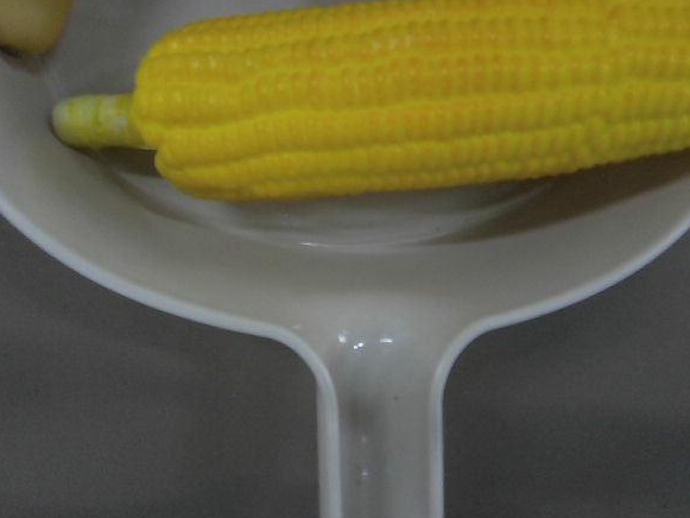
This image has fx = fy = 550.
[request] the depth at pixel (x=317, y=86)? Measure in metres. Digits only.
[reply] 0.127
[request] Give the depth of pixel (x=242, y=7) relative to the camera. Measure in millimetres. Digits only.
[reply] 180
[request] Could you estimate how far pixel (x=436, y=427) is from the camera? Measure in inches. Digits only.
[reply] 5.5
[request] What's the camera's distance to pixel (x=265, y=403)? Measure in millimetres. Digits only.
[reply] 200
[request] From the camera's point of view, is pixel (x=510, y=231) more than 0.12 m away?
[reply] Yes
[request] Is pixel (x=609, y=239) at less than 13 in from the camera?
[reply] Yes
